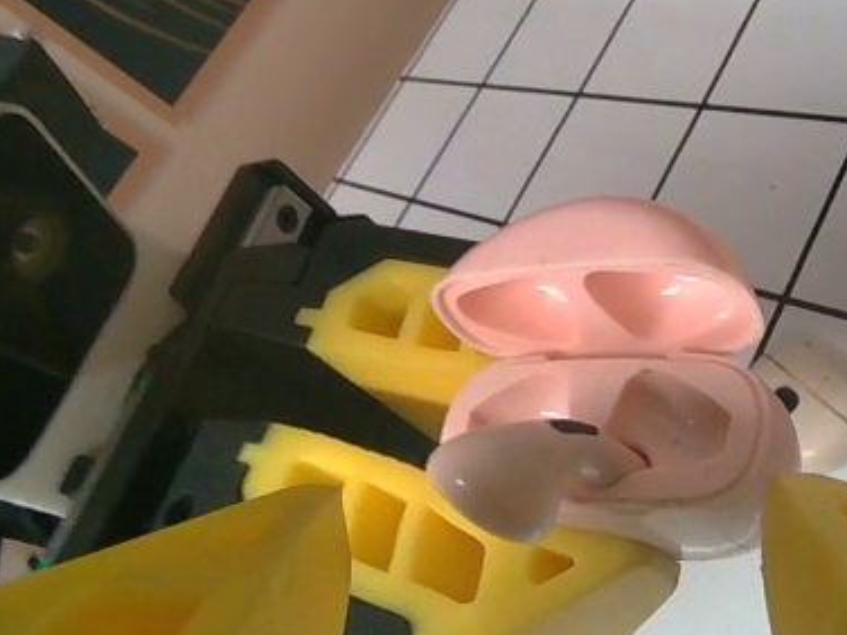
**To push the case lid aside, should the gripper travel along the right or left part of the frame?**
Right

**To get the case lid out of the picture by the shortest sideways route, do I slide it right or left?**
Right

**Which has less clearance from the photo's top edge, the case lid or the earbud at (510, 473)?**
The case lid

